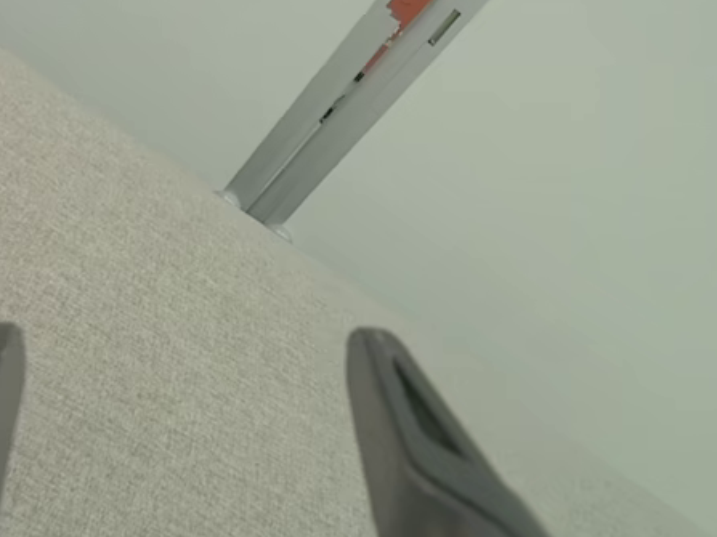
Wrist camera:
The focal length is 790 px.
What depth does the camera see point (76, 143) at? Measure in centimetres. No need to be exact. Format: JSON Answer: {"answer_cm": 38}
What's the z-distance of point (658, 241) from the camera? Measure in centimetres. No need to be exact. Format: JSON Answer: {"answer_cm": 88}
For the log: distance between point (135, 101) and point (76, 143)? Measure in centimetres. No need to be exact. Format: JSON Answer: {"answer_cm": 38}
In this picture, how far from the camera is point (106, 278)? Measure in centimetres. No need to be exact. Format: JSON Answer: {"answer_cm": 30}
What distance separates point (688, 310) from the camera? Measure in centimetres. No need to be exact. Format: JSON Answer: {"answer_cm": 94}
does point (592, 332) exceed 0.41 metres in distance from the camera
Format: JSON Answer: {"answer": true}
